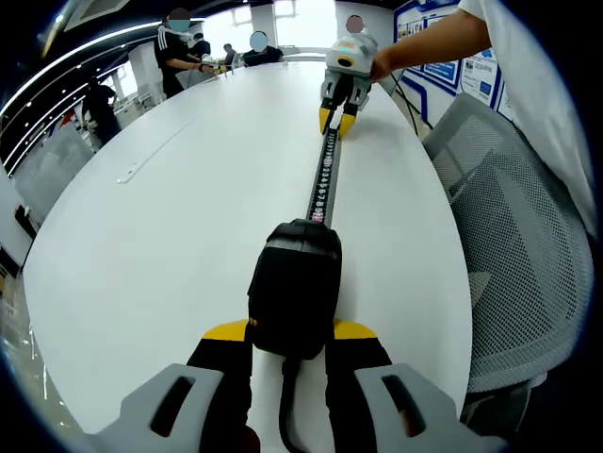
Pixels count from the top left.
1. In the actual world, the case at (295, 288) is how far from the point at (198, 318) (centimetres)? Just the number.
12.5
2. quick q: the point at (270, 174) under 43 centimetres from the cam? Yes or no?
yes
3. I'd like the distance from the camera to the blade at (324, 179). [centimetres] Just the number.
24.4
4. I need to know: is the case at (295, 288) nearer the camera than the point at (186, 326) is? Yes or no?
yes
